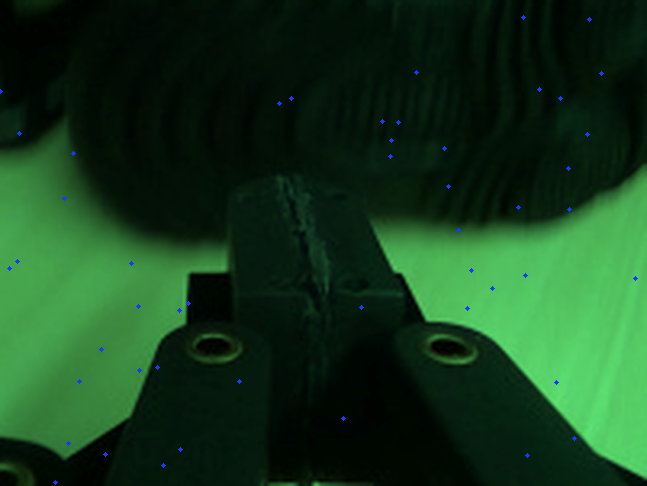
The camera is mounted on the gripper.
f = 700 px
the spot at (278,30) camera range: 156 mm.
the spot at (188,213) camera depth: 180 mm.
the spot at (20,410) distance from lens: 158 mm.
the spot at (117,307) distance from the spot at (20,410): 34 mm.
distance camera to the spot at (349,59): 165 mm.
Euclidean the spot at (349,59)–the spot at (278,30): 19 mm.
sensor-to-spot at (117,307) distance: 176 mm.
